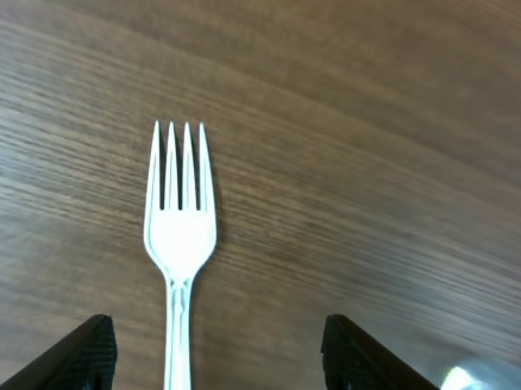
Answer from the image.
Q: Which way is the white fork at x=179, y=226 from the gripper, left or right?
[A] right
[B] left
A: B
Q: In the direction the fingers point, how far is the white fork at x=179, y=226 ahead of the jaws?
[A] 0.06 m
[B] 0.10 m
A: A
